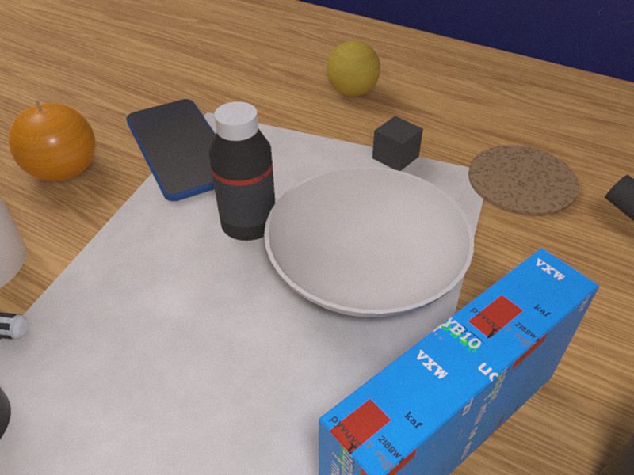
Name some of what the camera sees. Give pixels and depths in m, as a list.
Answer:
- ball [353,68]: 0.580 m
- bowl [368,241]: 0.459 m
- bottle [242,172]: 0.416 m
- cube [397,143]: 0.509 m

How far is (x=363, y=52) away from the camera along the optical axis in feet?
1.91

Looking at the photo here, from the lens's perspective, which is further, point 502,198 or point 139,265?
point 502,198

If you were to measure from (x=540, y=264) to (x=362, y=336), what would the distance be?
134 millimetres

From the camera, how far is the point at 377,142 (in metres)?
0.53

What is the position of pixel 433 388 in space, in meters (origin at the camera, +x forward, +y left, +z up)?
(0.265, -0.054, -0.069)

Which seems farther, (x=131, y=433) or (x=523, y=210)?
(x=523, y=210)

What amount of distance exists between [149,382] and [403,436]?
0.19 m

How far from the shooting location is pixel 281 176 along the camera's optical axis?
0.52 m

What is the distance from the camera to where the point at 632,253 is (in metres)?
0.46

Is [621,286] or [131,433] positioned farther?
[621,286]

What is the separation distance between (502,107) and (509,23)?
0.663 ft

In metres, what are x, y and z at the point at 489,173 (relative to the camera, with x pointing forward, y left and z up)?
(0.519, -0.155, 0.057)

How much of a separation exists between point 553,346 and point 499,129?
31.3 centimetres

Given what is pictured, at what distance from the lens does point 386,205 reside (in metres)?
0.48

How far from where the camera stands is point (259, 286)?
432 mm

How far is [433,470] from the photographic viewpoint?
0.29 meters

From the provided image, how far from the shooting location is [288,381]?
0.37 m
